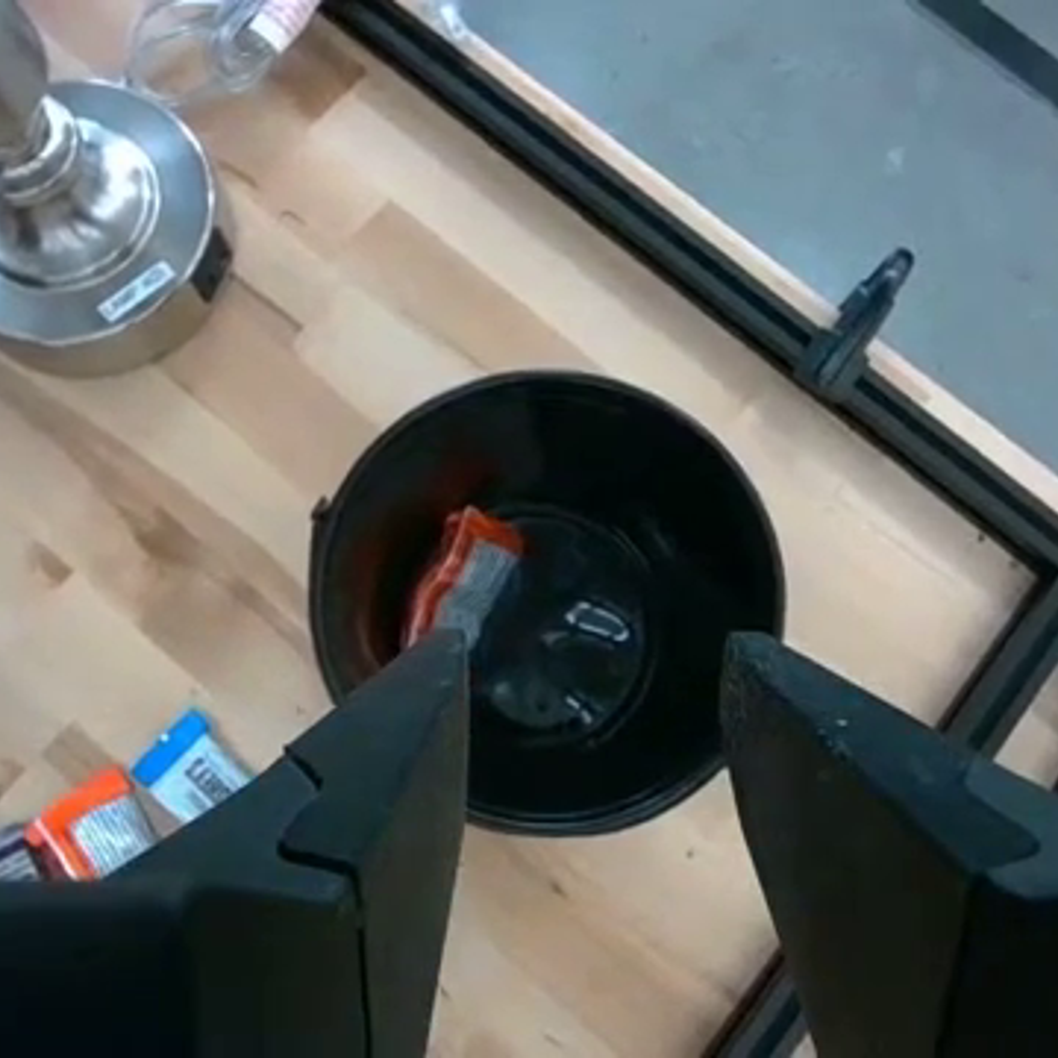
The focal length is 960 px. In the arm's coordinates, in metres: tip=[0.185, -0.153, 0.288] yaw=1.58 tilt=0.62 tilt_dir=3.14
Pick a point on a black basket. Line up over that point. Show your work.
Black basket: pixel (551, 601)
Where the gripper would land: (552, 750)
Error right in the picture: about 0.000 m
Error up in the picture: about 0.063 m
Picture right, in the arm's axes = (cos(yaw), sin(yaw)) = (cos(1.58), sin(1.58)) = (-0.009, 1.000)
Picture up, in the arm's axes = (-sin(yaw), cos(yaw)) = (-1.000, -0.009)
Move = error right * picture right + error up * picture up = 0.000 * (-0.009, 1.000) + 0.063 * (-1.000, -0.009) = (-0.063, -0.001) m
New position = tip + move = (0.185, -0.153) + (-0.063, -0.001) = (0.122, -0.154) m
Distance to move = sqrt((-0.063)^2 + (-0.001)^2) = 0.063 m
Lined up before moving (within 0.02 m)? 0.063 >= 0.02, so no
